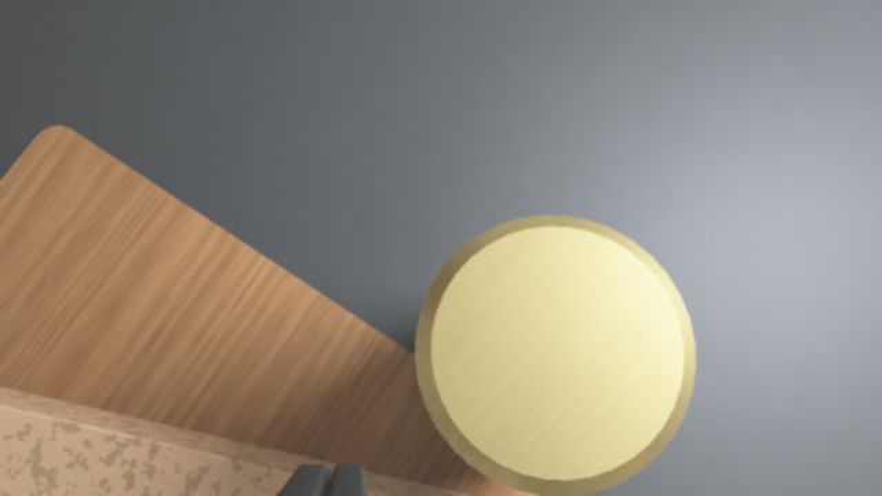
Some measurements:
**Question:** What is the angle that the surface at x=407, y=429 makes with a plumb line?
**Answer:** about 90 degrees

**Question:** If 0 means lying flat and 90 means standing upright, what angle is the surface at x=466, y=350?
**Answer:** about 0 degrees

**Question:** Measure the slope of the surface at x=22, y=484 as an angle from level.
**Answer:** about 0 degrees

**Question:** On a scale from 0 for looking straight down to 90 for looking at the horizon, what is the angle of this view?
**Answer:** about 13 degrees

